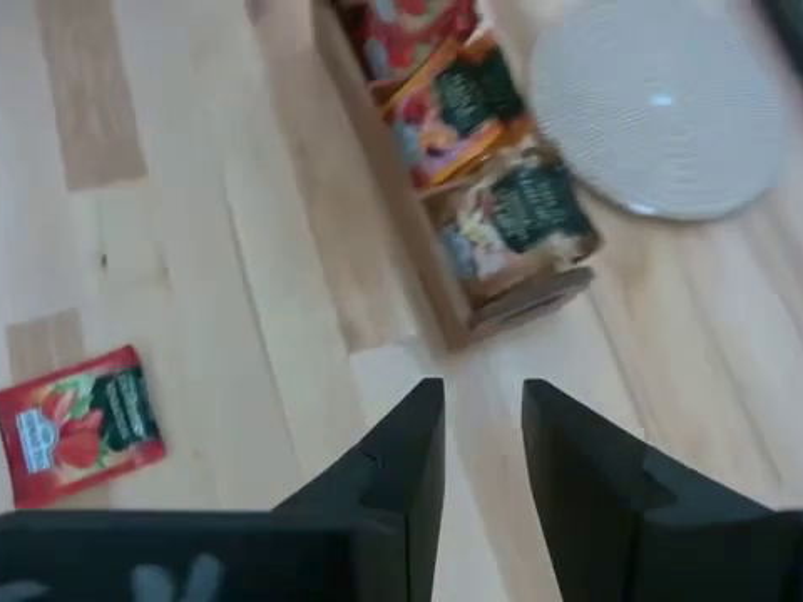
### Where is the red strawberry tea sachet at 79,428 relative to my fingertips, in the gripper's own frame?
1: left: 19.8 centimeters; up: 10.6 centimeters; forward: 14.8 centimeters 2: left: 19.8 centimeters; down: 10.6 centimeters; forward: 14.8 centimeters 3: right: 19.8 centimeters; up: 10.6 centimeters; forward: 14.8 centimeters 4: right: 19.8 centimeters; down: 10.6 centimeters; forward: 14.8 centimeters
2

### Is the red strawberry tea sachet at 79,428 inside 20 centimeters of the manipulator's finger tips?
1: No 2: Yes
1

